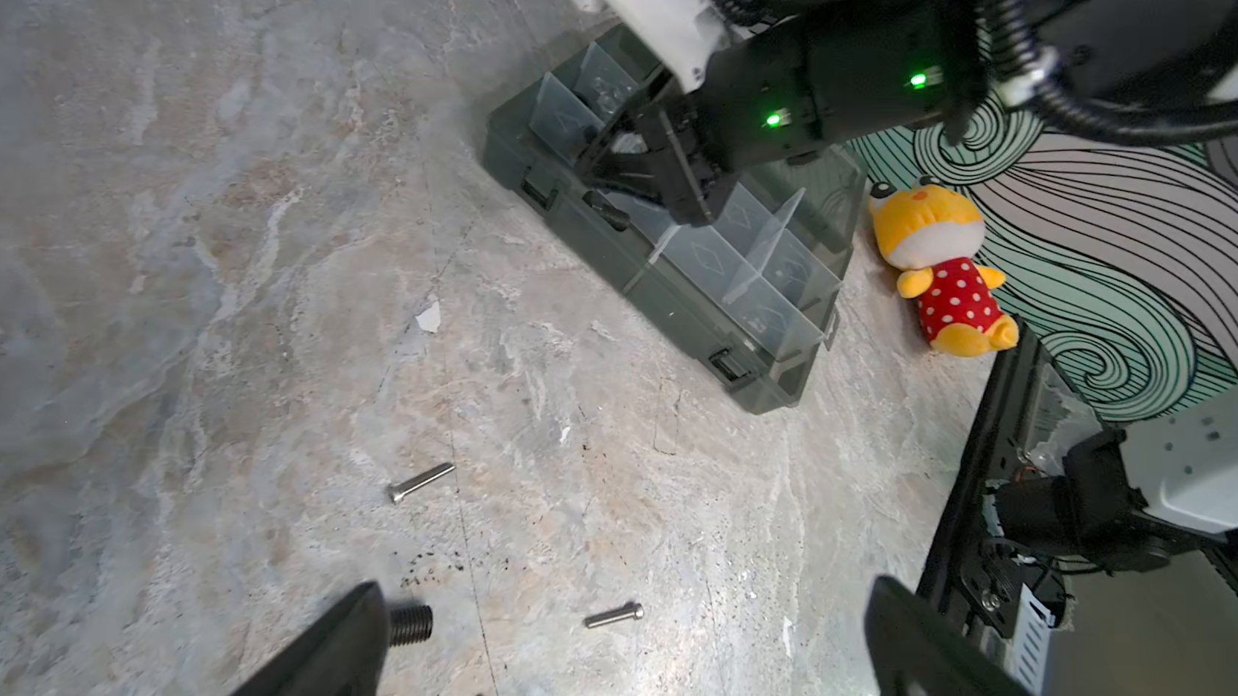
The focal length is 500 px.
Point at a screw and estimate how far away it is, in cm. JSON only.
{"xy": [632, 610], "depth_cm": 30.3}
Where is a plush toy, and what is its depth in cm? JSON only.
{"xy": [929, 226], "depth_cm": 52.9}
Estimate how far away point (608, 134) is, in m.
0.302
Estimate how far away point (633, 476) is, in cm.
34.3
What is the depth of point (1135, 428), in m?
0.396
